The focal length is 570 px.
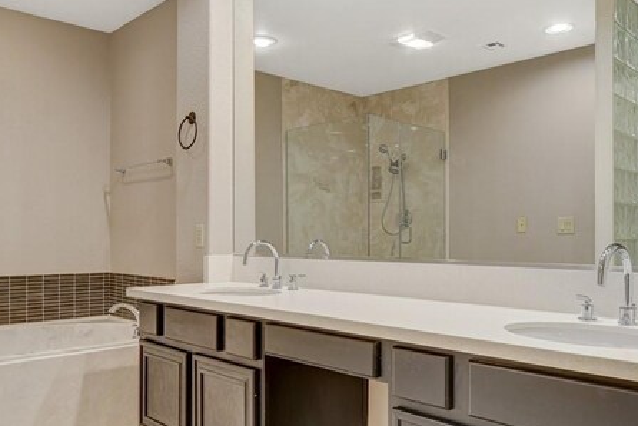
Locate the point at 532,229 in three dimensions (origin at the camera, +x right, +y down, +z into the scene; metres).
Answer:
(0.73, 0.06, 1.95)

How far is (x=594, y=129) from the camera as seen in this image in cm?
185

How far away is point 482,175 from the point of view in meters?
2.09

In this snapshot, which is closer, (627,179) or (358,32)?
(627,179)

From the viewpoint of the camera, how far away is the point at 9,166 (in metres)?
3.49

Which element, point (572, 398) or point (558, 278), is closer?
point (572, 398)

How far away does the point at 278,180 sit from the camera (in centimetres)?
296

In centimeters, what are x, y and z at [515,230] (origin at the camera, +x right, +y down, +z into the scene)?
(68, 6, 199)

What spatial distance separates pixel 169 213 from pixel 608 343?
8.29ft

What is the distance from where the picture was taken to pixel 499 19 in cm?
217

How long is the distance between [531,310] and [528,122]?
0.65 m

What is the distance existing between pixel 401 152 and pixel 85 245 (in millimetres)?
2423

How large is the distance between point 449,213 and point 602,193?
21.2 inches

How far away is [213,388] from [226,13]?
192cm

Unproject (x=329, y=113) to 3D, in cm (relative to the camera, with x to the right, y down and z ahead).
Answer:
(5, -47, 274)

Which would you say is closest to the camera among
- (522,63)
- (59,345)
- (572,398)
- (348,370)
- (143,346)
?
(572,398)

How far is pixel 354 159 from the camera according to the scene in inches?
102

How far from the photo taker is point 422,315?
174cm

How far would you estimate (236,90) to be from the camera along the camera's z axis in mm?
3039

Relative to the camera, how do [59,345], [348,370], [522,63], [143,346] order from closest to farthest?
[348,370] → [522,63] → [143,346] → [59,345]

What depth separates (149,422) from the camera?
8.27 ft

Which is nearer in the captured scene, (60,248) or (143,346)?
(143,346)

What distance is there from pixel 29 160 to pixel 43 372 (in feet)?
4.78
